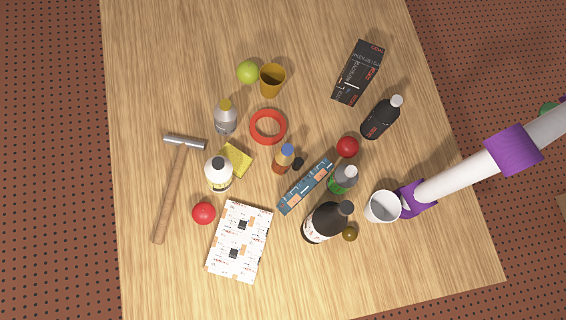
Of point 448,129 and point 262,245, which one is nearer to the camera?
point 262,245

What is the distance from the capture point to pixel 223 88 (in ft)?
3.696

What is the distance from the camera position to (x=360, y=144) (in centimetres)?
112.9

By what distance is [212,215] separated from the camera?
95.5 cm

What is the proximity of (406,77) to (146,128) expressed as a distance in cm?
82.4

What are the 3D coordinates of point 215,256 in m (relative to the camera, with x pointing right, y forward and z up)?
(-0.170, 0.948, -0.242)

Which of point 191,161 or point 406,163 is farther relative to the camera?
point 406,163

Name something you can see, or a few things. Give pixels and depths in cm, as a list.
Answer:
- cup (271, 78): 112.7 cm
- cylinder (298, 163): 103.1 cm
- box (358, 73): 100.8 cm
- sponge (236, 159): 101.8 cm

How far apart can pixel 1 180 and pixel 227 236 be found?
1.519 metres

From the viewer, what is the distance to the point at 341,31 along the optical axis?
1.255m

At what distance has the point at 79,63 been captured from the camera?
2105mm

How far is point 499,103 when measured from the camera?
95.09 inches

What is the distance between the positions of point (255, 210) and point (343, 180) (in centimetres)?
24.2

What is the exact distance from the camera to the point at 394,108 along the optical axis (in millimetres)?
980

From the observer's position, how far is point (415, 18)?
8.356 ft

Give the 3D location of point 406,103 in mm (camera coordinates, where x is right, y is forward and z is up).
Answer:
(392, 1198, 179)

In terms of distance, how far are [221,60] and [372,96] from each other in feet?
1.581

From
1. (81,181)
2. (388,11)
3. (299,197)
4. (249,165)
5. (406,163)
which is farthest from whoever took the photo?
(81,181)
